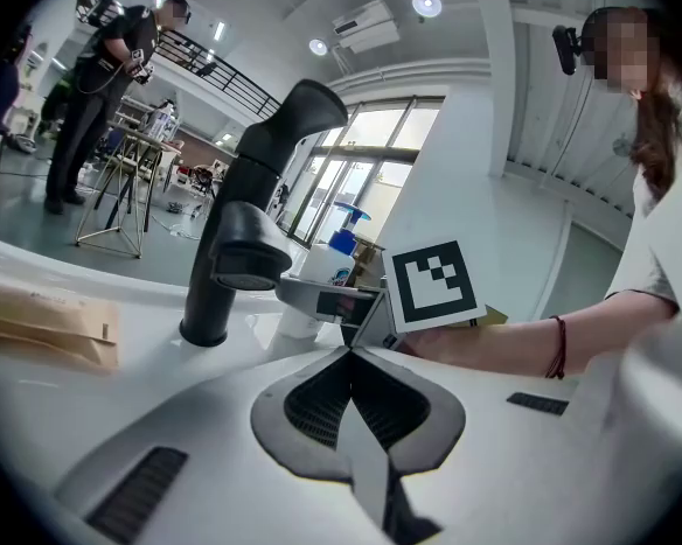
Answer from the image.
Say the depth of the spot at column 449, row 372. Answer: 8.1 cm
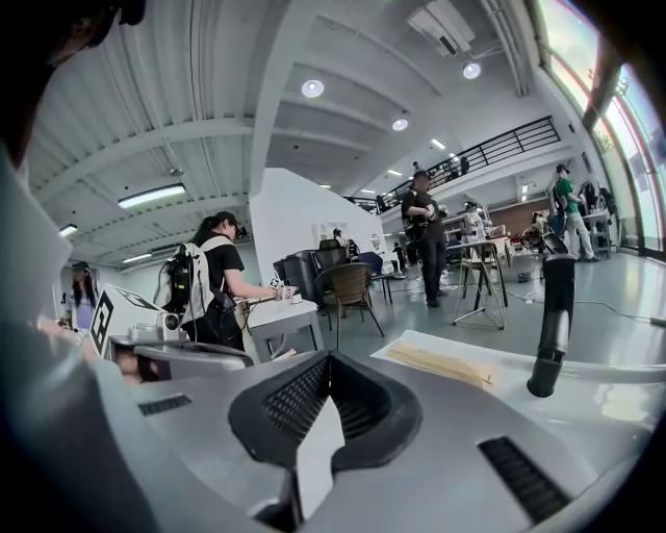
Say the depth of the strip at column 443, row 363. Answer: 21.4 cm
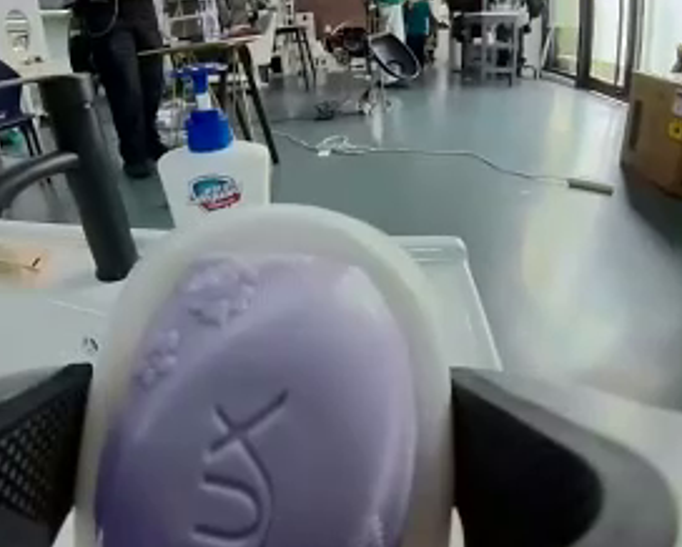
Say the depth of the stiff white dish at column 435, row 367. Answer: 9.4 cm
